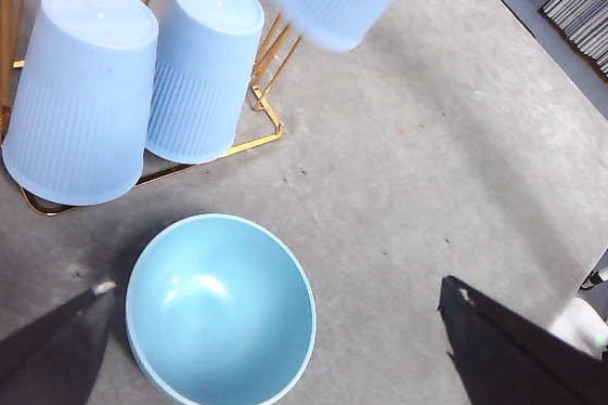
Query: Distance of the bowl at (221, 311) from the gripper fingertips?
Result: 9.0 inches
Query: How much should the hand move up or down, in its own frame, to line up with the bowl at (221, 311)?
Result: down: 5.3 inches
